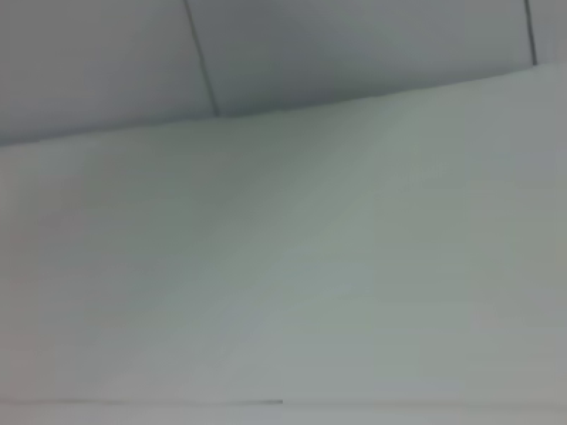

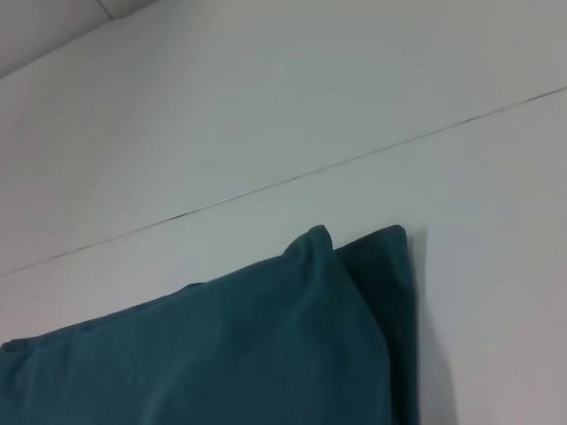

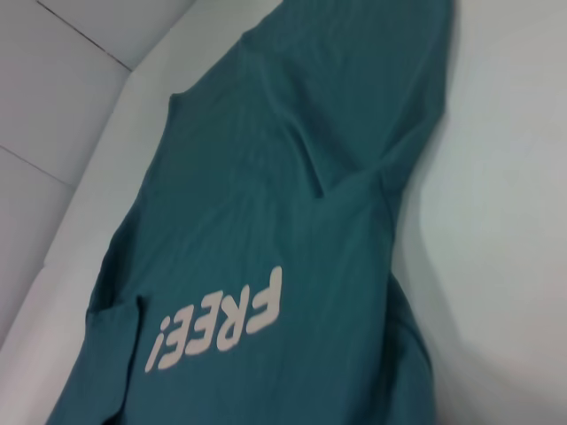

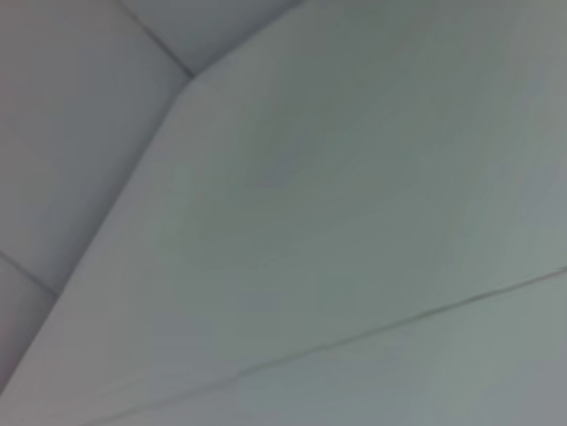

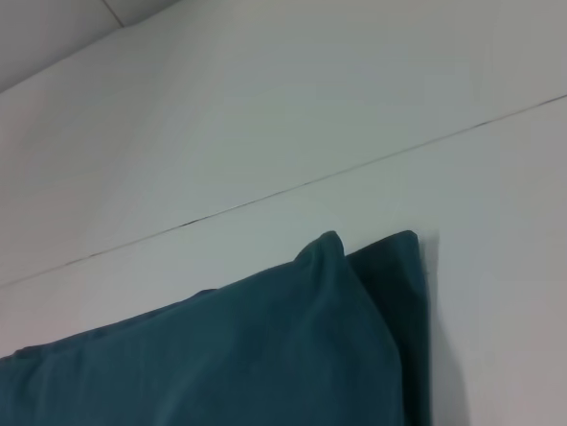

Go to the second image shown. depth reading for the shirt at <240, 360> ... 33 cm.
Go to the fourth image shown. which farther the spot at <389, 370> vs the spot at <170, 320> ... The spot at <170, 320>.
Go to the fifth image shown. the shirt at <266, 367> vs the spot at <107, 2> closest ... The shirt at <266, 367>.
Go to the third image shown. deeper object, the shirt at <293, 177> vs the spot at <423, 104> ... The shirt at <293, 177>.
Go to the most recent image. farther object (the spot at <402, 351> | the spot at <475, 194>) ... The spot at <475, 194>.
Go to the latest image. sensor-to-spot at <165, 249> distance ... 50 cm.
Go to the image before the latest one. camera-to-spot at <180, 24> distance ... 112 cm.
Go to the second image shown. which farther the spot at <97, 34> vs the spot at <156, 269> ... The spot at <97, 34>.
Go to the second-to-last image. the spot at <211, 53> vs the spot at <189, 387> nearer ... The spot at <189, 387>.
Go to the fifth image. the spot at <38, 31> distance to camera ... 107 cm.
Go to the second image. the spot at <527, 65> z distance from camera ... 41 cm.
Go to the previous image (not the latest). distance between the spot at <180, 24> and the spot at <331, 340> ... 74 cm.
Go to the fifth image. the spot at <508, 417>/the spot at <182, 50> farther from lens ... The spot at <182, 50>.
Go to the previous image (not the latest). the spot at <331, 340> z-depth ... 47 cm.
